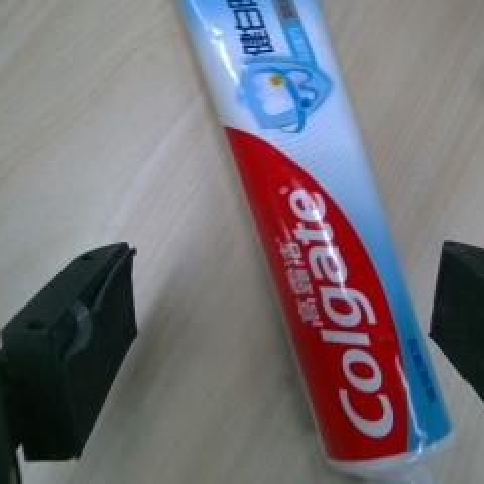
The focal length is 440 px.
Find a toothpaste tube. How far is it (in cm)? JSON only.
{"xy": [261, 45], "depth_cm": 14.8}
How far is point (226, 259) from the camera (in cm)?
15.2
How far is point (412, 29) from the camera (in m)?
0.185
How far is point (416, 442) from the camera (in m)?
0.114
